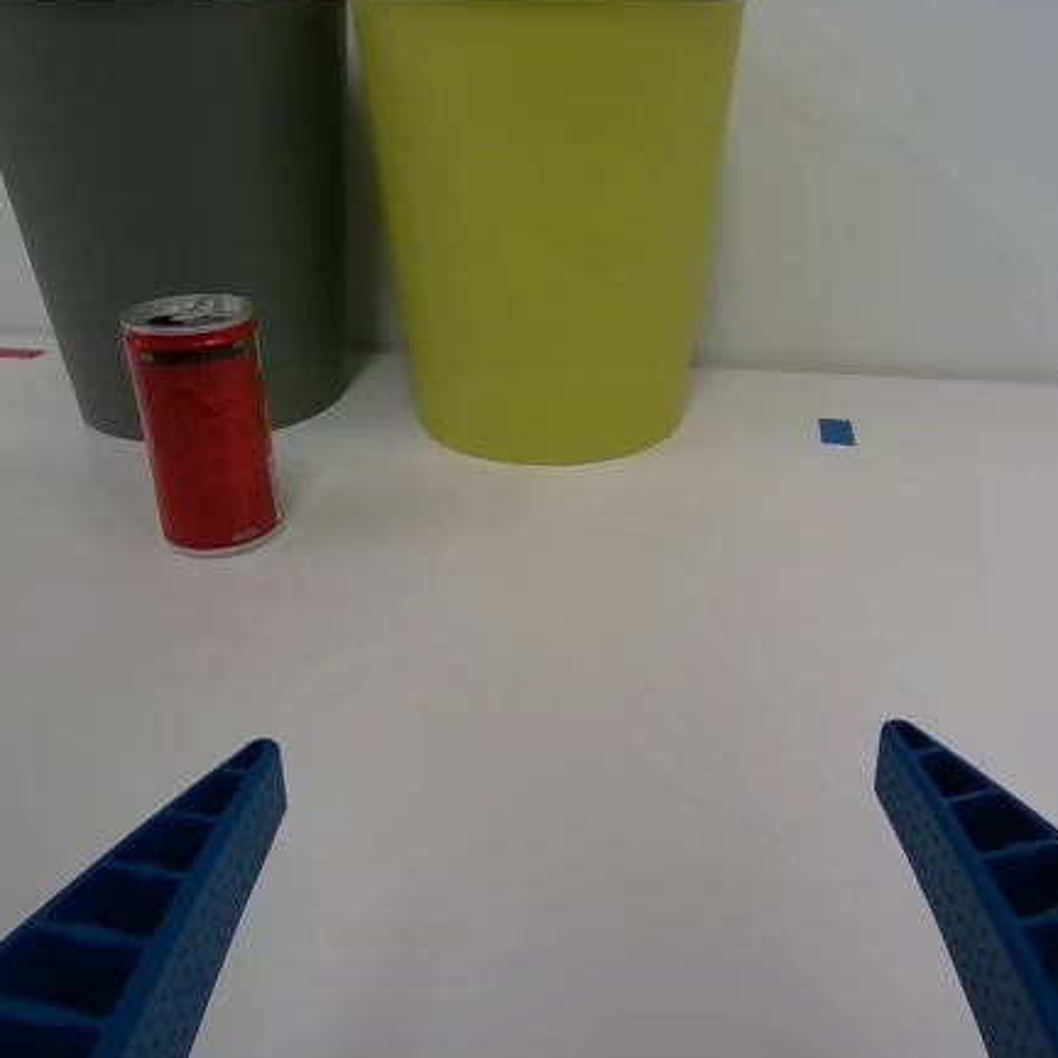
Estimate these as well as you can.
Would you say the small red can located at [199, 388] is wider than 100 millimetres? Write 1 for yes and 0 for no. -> 0
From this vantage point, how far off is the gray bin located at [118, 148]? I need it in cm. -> 45.0 centimetres
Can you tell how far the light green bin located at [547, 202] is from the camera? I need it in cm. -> 44.5 centimetres
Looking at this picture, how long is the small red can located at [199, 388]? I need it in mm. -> 111 millimetres
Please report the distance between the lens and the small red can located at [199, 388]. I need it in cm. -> 38.4 centimetres
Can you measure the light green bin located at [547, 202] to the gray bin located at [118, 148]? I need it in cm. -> 20.5 centimetres
